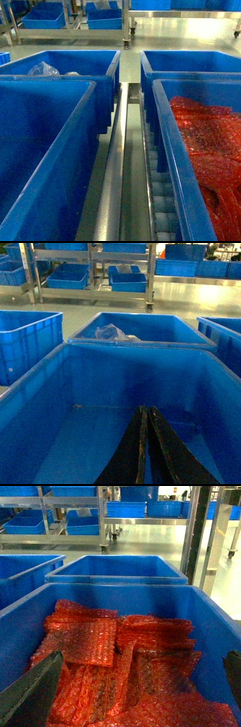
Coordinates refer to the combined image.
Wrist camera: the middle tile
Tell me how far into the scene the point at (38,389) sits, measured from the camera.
The camera is 31.3 centimeters from the point at (38,389).
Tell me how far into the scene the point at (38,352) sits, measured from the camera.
The camera is 68.9 centimeters from the point at (38,352).
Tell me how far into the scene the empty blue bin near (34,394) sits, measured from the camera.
The camera is 30.2 centimeters from the empty blue bin near (34,394).
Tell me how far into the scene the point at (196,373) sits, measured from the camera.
The camera is 43.4 centimeters from the point at (196,373).
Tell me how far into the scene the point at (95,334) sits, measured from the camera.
The camera is 71.4 centimeters from the point at (95,334).
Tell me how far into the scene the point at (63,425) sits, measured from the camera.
The camera is 42.7 centimeters from the point at (63,425).
